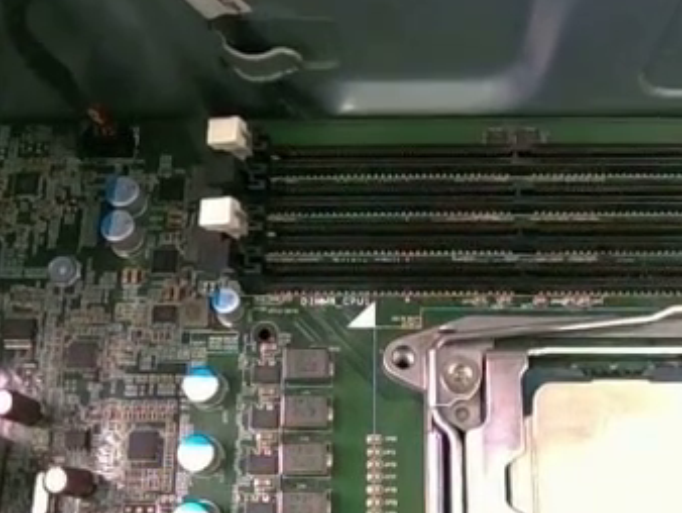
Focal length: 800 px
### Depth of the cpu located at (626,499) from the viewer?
Roughly 6.4 in.

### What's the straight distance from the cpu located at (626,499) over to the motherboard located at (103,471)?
Roughly 4.5 in.

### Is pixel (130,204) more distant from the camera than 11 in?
Nope.

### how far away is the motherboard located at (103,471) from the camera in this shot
Roughly 7.0 in.

